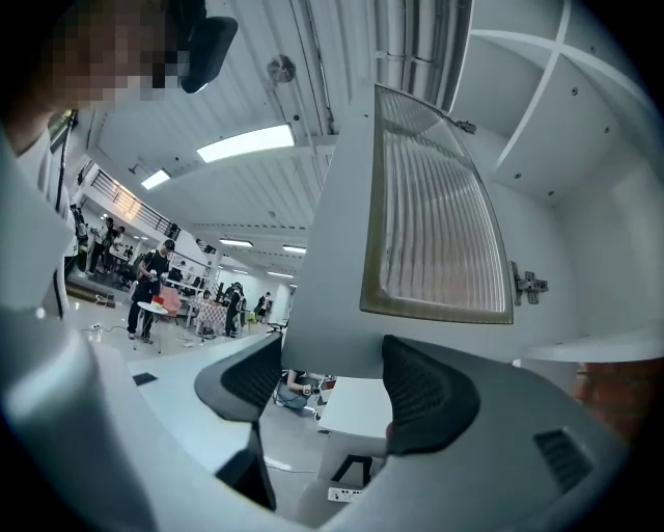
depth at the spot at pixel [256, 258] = 4.493 m
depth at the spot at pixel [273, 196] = 2.404 m
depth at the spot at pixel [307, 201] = 2.378 m
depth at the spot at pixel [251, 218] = 3.156 m
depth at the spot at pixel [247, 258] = 4.550 m
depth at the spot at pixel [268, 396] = 0.065 m
